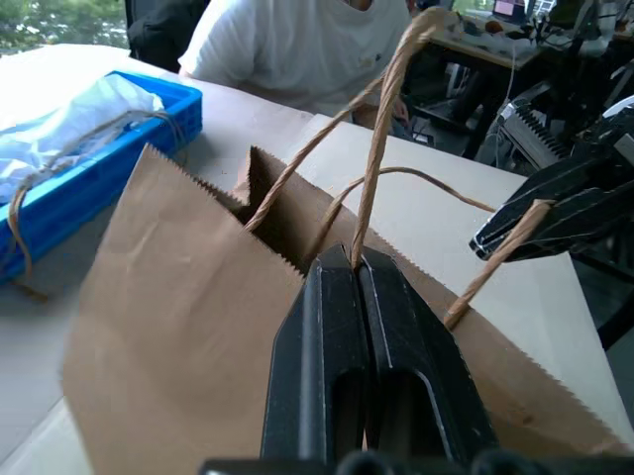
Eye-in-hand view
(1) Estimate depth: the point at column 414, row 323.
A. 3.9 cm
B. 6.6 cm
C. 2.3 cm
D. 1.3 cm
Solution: B
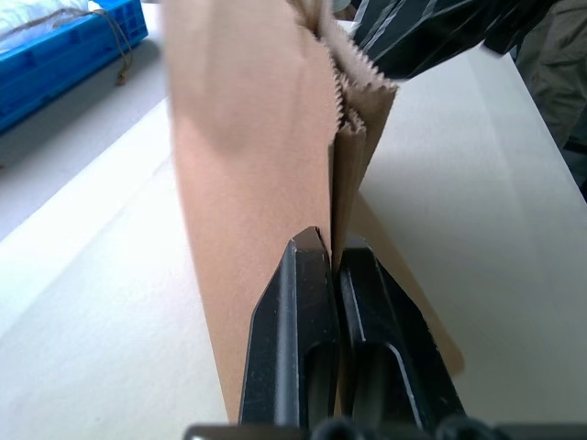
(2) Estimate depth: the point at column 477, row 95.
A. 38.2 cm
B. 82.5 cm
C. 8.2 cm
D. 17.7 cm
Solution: A
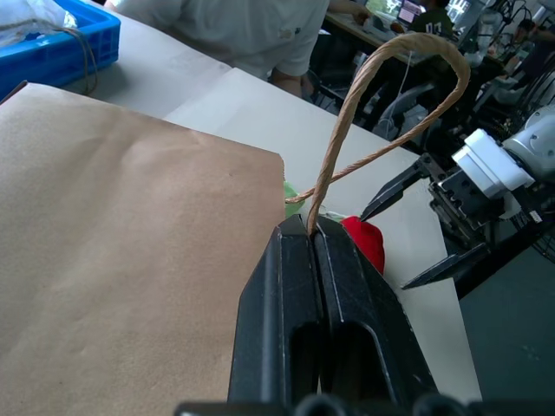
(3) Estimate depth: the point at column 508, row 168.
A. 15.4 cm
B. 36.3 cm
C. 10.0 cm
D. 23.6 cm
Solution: D
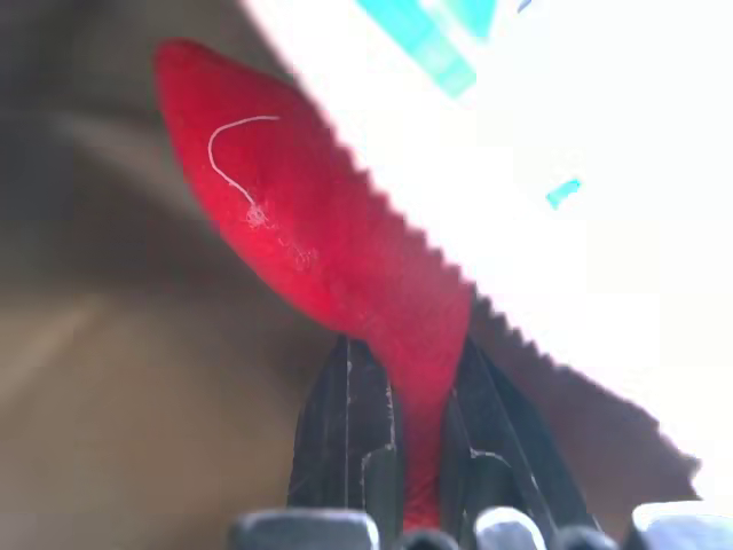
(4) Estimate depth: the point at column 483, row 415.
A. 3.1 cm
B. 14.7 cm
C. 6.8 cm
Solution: C
